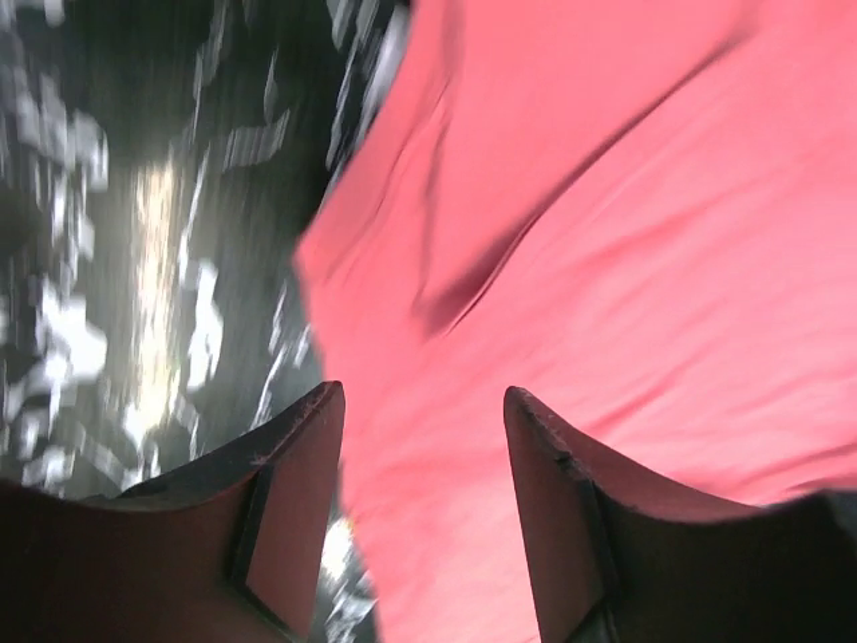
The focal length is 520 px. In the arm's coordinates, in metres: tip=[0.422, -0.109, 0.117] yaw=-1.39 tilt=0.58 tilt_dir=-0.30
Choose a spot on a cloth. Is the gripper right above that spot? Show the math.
Cloth: at (593, 206)
Spot straight below the gripper: (363, 295)
Gap right in the picture ≈ 0.111 m
Gap up in the picture ≈ 0.038 m
Picture right, in the arm's axes = (cos(yaw), sin(yaw)) = (cos(-1.39), sin(-1.39)) = (0.180, -0.984)
Picture up, in the arm's axes = (-sin(yaw), cos(yaw)) = (0.984, 0.180)
Move = gap right × picture right + gap up × picture up = 0.111 × (0.180, -0.984) + 0.038 × (0.984, 0.180) = (0.057, -0.102) m
New position = tip + move = (0.422, -0.109) + (0.057, -0.102) = (0.479, -0.211) m
Distance to move = √(0.057² + (-0.102)²) = 0.117 m
Lined up (within 0.02 m)? 0.117 ≥ 0.02, so no
